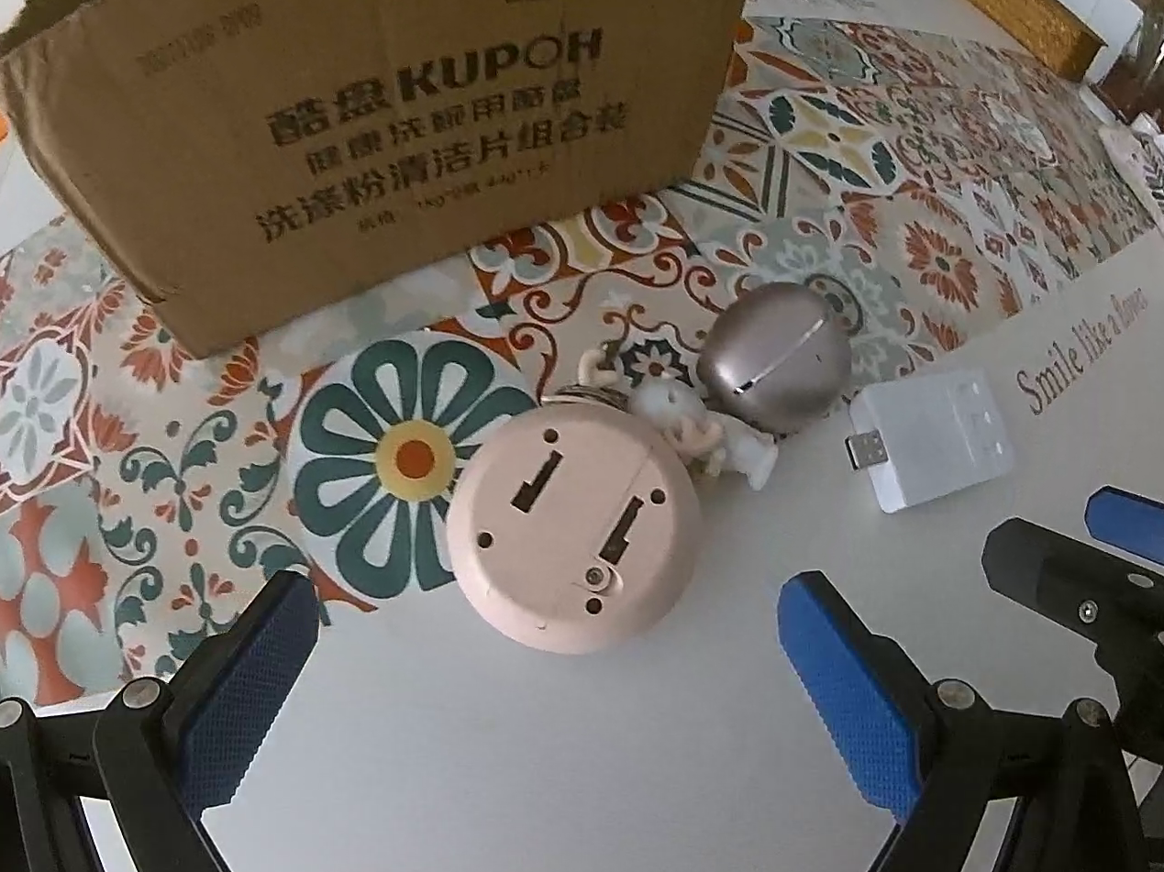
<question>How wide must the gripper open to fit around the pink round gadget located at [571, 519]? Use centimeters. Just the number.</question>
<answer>6.9</answer>
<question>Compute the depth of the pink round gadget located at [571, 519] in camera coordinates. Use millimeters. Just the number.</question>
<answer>145</answer>
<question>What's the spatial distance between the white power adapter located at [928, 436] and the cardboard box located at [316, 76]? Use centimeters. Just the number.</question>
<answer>23.4</answer>
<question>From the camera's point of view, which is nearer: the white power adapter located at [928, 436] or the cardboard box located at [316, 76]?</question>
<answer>cardboard box</answer>
